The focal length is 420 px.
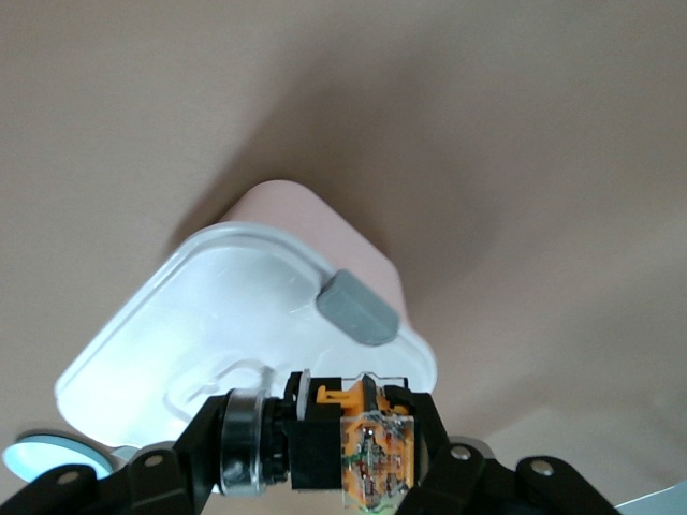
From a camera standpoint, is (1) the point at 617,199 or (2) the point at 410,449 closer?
(2) the point at 410,449

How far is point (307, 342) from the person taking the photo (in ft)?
1.038

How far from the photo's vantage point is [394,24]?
32.4 centimetres

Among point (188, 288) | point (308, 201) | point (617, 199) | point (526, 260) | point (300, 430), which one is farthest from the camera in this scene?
point (526, 260)

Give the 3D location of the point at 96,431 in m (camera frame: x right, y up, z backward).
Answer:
(-0.246, -0.170, -0.405)

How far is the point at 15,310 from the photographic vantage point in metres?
0.538

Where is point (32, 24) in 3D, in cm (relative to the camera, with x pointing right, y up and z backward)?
(-25.8, 19.3, -34.0)

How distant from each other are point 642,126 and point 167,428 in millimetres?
516

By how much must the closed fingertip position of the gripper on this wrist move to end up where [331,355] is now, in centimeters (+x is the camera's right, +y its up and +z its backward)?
(-0.1, -1.5, -15.9)

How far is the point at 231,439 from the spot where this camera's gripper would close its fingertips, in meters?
0.043

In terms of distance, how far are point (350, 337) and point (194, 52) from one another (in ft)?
0.878

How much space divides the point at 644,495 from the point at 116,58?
99.7cm

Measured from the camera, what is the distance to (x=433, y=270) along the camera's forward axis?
1.516 feet

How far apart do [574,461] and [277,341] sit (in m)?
0.617

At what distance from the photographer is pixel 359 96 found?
0.358 m

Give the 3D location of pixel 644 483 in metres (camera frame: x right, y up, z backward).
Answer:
(0.507, -0.381, -0.699)

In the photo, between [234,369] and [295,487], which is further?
[234,369]

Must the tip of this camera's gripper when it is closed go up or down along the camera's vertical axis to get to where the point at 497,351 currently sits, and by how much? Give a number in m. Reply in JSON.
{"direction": "down", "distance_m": 0.059}

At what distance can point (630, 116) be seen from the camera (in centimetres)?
35.5

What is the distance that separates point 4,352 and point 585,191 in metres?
0.772

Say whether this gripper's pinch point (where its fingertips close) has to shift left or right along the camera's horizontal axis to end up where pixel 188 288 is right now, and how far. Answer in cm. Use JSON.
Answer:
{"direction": "left", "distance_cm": 10.0}

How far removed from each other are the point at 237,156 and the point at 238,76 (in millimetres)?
73

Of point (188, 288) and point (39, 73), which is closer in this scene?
point (188, 288)

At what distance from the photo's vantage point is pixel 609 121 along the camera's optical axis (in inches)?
14.09

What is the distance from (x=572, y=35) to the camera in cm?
32.2

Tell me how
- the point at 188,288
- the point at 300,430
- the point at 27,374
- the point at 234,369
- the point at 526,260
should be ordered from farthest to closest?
the point at 27,374 → the point at 526,260 → the point at 234,369 → the point at 188,288 → the point at 300,430

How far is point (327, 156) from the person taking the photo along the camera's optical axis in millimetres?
391
